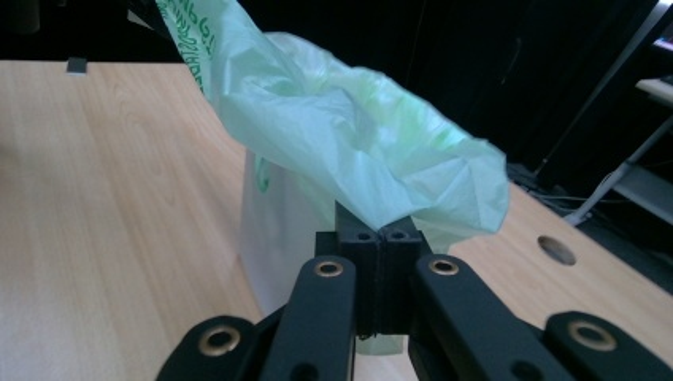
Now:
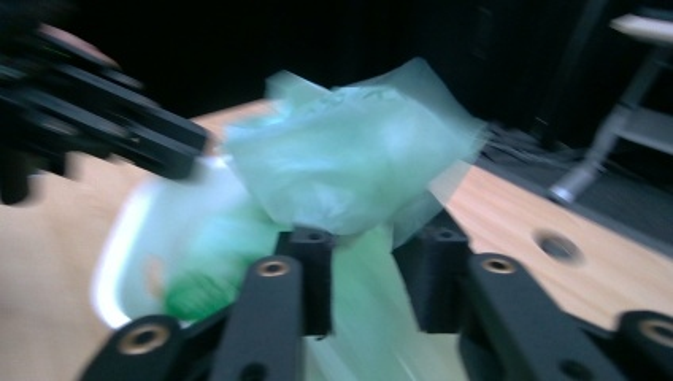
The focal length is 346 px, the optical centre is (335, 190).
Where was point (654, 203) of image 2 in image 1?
[632, 260]
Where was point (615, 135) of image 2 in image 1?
[607, 186]
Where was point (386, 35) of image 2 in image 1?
[419, 41]
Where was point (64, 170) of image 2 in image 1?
moved
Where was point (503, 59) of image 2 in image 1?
[523, 92]
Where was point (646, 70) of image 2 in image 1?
[654, 132]
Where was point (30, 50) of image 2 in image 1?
moved
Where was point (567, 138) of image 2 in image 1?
[566, 183]
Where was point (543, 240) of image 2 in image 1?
[544, 242]
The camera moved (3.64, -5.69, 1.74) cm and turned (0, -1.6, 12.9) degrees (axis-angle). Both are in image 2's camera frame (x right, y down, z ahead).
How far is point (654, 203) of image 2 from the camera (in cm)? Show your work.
In image 1: (632, 260)
Lens distortion: small
With the camera's turn undone = (632, 260) rotated by (0, 1.6, -12.9) degrees = (658, 191)
Shift in y = 191 − 203 = -12 px
Pixels from centre = 191 − 190 = 1 px
Depth = (focal length × move down − pixels from centre × move ahead) / shift = (346 × (-5.69) − 1 × 1.74) / (-12) = (-1968.74 − 1.74) / (-12) = -1970.48 / (-12) = 164.2 cm
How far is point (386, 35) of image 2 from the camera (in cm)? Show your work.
In image 1: (419, 41)
Lens distortion: small
With the camera's turn undone = (419, 41) rotated by (0, 1.6, -12.9) degrees = (394, 24)
Shift in y = 24 − 35 = -11 px
Pixels from centre = 24 − 190 = -166 px
Depth = (focal length × move down − pixels from centre × move ahead) / shift = (346 × (-5.69) − (-166) × 1.74) / (-11) = (-1968.74 − (-288.84)) / (-11) = -1679.9 / (-11) = 152.7 cm
